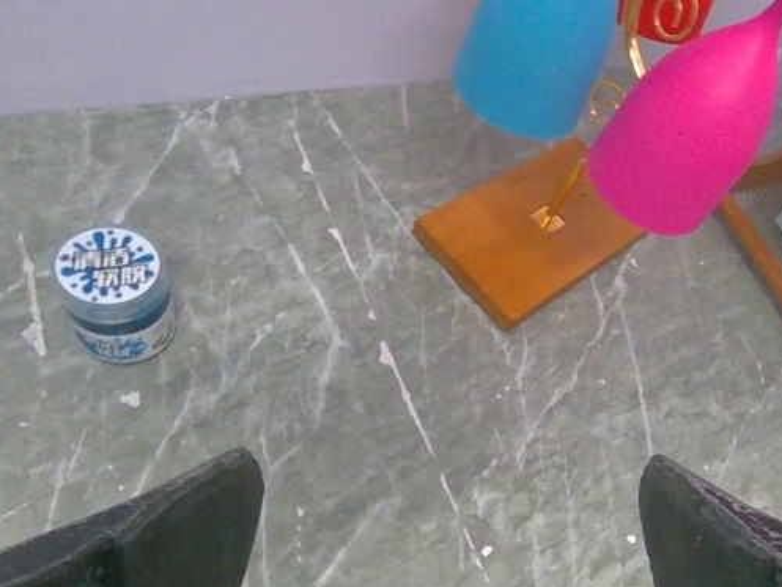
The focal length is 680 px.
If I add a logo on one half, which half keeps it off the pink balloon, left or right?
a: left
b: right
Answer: a
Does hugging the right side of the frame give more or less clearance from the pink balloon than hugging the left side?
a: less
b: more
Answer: a
